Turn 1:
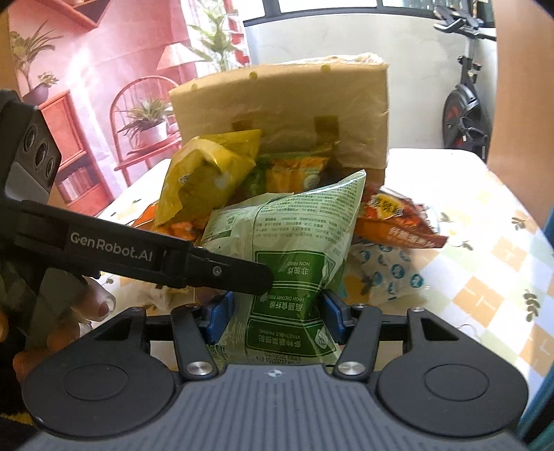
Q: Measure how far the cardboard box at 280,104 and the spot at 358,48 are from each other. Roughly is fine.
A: Best guess: 1543 mm.
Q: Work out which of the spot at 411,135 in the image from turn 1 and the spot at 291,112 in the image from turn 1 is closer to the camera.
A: I'd say the spot at 291,112 in the image from turn 1.
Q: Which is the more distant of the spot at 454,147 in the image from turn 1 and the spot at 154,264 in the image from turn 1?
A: The spot at 454,147 in the image from turn 1 is deeper.
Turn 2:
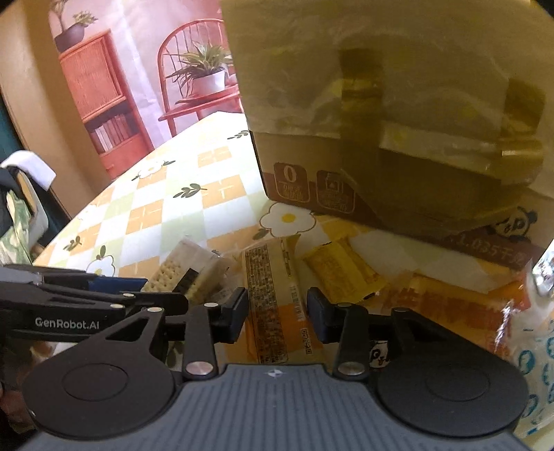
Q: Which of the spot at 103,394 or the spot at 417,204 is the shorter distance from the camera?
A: That would be the spot at 103,394.
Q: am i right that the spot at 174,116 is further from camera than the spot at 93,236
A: yes
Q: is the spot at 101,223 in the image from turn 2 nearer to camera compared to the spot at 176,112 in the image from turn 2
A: yes
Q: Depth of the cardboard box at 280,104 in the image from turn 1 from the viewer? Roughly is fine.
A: The camera is 294 mm from the cardboard box at 280,104 in the image from turn 1.
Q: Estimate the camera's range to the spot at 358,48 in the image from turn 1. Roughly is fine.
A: The spot at 358,48 in the image from turn 1 sits about 1318 mm away.
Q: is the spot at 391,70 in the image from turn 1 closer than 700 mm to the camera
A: no
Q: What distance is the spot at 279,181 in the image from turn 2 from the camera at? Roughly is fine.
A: 259 mm from the camera.
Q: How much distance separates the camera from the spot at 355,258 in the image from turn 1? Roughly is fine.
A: Estimated at 286 mm.
